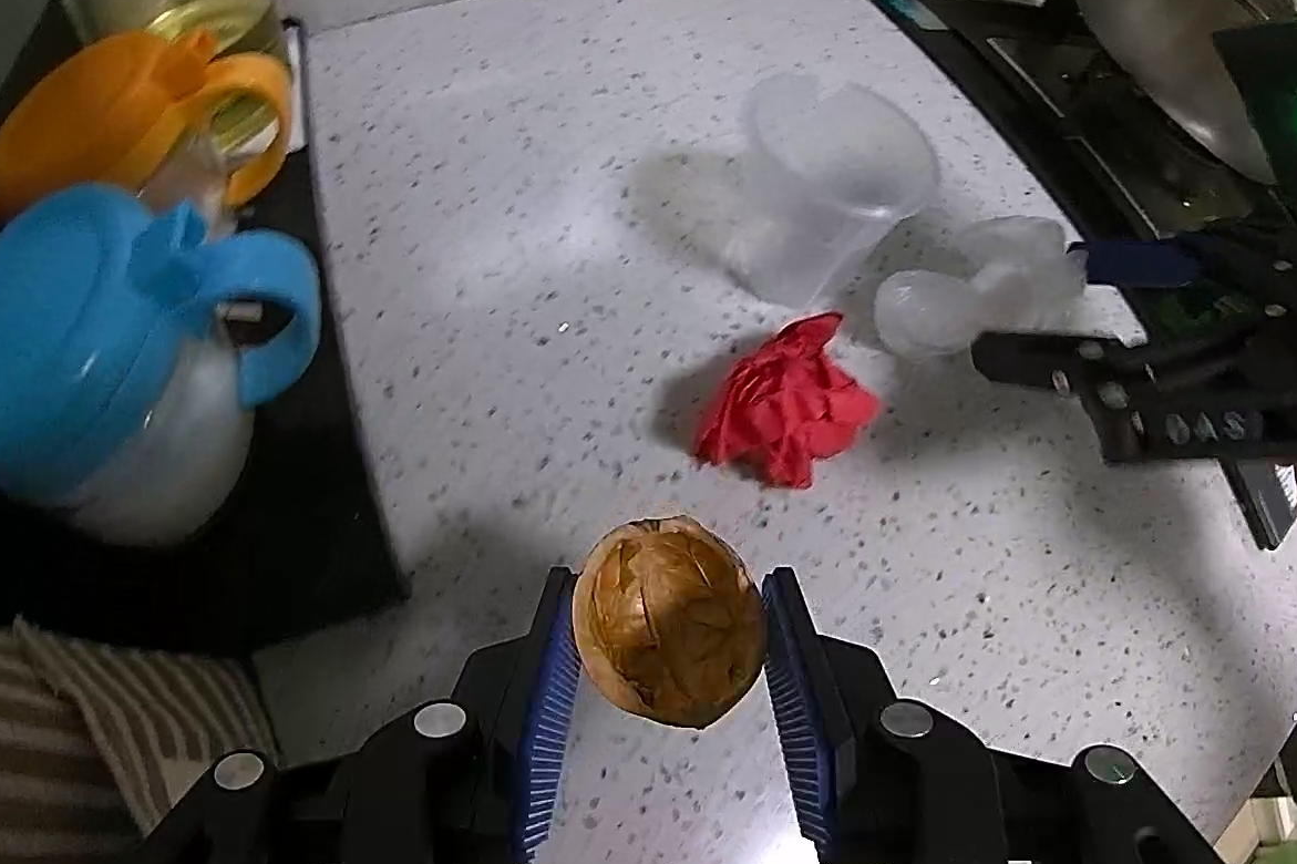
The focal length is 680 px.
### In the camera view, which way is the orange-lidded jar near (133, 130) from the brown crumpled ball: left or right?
left

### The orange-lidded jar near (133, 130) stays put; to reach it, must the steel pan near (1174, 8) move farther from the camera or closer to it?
closer

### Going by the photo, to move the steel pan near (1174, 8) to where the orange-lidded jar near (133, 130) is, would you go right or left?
left

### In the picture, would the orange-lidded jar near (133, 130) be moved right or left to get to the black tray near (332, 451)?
right

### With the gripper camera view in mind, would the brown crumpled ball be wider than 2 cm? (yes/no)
Yes

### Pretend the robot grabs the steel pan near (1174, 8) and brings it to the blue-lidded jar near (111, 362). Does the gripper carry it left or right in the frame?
left

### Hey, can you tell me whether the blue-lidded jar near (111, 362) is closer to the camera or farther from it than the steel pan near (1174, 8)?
closer

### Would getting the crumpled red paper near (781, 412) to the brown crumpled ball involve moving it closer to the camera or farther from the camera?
closer

